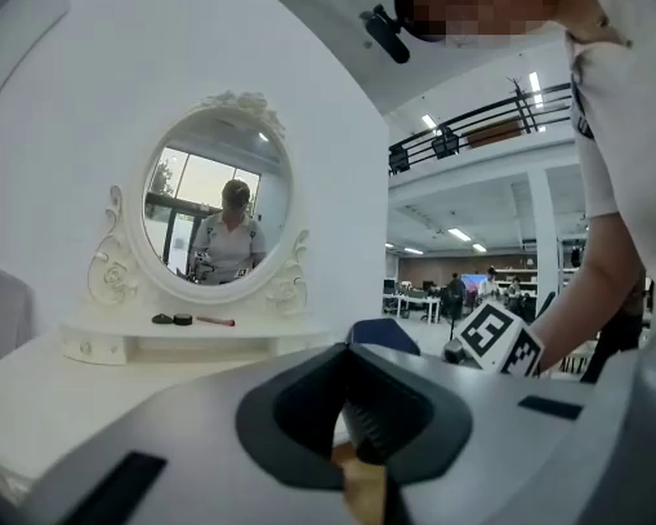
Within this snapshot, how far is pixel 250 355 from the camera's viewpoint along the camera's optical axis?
0.513m

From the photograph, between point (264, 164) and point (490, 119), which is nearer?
point (264, 164)

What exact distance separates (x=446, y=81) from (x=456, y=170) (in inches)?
92.07

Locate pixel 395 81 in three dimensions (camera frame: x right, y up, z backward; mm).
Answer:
(1285, 3583, -2808)

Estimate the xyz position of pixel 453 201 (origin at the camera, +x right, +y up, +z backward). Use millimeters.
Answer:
(2053, 978, -2736)

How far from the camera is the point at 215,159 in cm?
51.1

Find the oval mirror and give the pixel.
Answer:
(217, 213)

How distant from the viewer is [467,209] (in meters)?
2.905

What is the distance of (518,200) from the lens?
2221 mm

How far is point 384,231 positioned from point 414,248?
14.259ft

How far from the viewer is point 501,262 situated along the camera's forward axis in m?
4.308

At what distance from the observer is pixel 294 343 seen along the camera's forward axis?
0.525m

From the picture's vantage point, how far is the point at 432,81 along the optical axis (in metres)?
2.415

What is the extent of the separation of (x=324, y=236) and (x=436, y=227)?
4.080 m

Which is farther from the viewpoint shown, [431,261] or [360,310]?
[431,261]

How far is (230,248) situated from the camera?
1.831 feet

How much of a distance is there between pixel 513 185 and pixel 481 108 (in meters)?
1.255

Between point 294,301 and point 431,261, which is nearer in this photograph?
point 294,301
